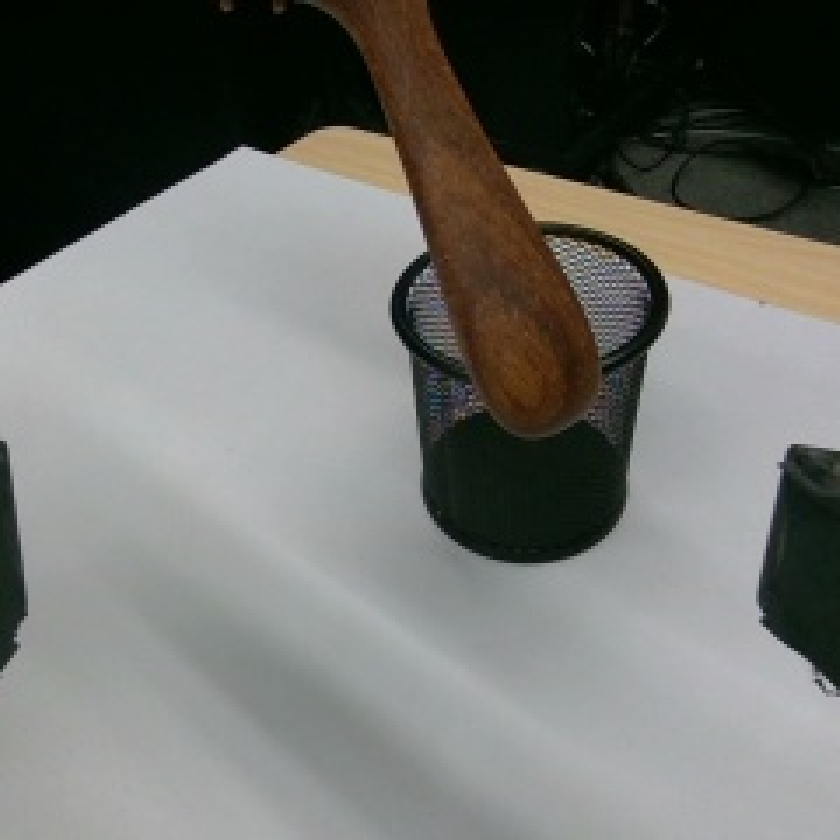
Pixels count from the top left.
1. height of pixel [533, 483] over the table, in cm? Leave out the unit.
4.4
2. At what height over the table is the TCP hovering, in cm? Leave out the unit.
17.1
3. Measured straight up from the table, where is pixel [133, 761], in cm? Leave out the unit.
0.0
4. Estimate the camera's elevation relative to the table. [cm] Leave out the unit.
25.4
